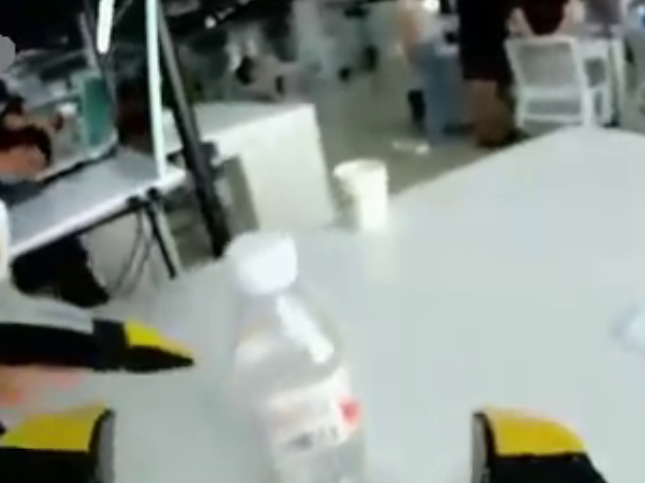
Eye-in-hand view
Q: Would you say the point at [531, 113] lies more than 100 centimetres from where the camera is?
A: yes
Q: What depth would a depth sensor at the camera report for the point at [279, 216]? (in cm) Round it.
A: 207 centimetres
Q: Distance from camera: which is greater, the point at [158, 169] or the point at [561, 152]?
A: the point at [561, 152]
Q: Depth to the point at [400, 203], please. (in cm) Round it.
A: 70 centimetres
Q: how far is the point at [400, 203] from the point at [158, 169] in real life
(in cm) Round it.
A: 37 centimetres
